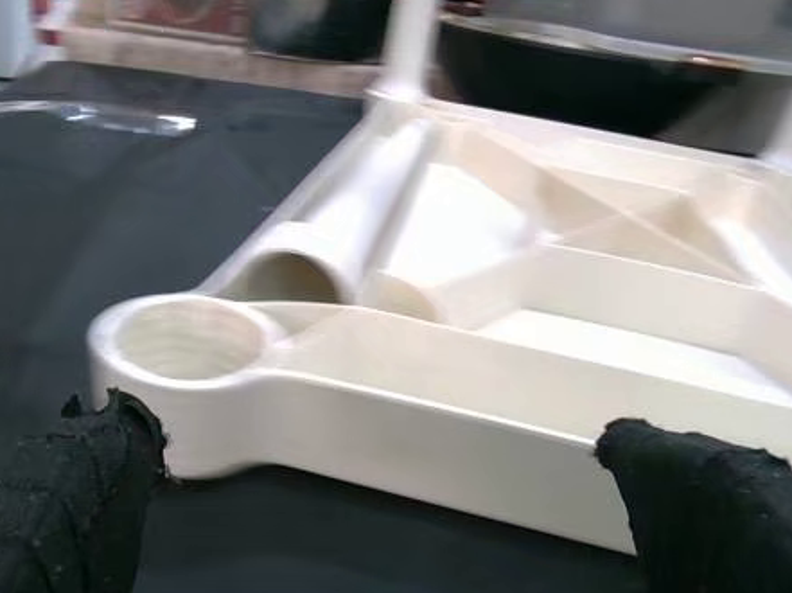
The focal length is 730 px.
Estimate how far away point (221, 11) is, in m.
0.97
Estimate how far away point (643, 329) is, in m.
0.34
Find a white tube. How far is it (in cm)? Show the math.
Pixel: (412, 35)
Endpoints: (394, 2), (438, 11)
Apparent size = √((438 − 394)² + (11 − 2)²) = 45 px
Real size ≈ 3.1 cm
Depth = focal length × real size / apparent size = 730 × 3.1 / 45 = 50.3 cm
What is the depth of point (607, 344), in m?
0.33
